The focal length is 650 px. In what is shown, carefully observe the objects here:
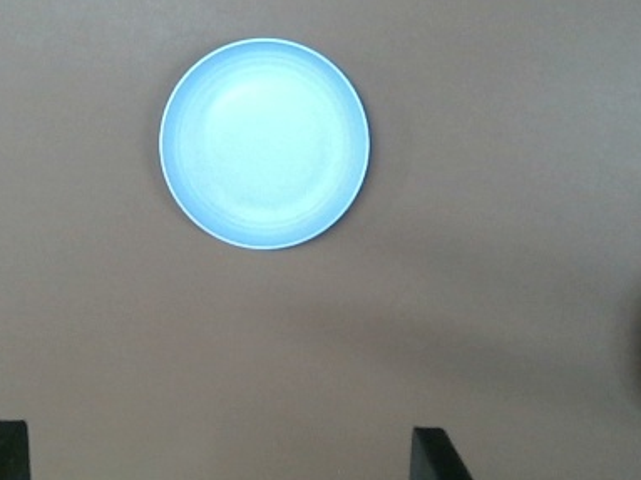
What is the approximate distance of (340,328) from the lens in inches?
26.70

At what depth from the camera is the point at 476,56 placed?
623mm

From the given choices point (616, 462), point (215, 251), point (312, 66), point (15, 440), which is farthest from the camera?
point (616, 462)

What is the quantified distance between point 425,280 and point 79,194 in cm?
36.3

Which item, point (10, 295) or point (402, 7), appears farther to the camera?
point (10, 295)

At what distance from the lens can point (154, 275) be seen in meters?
0.663

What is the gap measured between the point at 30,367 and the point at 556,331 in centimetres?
55.4

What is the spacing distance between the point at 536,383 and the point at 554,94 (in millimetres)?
293

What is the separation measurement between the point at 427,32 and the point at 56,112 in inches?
14.66

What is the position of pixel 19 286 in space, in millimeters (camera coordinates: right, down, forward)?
(-320, 50, 664)

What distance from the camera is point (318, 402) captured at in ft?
2.281

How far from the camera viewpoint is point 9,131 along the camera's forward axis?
62.9 centimetres

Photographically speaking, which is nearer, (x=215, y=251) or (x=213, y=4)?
(x=213, y=4)

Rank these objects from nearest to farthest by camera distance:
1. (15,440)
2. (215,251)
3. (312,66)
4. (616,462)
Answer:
(15,440) → (312,66) → (215,251) → (616,462)

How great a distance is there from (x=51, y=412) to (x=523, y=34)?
62.3cm

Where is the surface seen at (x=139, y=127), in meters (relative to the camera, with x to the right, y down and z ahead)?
(-0.181, -0.112, 0.631)

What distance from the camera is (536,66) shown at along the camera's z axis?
2.054 ft

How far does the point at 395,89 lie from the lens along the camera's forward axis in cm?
62.8

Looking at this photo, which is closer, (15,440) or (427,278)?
(15,440)

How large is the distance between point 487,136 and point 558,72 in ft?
0.283

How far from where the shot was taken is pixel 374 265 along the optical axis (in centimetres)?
66.4

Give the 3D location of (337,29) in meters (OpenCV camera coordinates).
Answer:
(0.015, -0.201, 0.615)

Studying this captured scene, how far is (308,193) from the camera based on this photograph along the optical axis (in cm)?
63.7
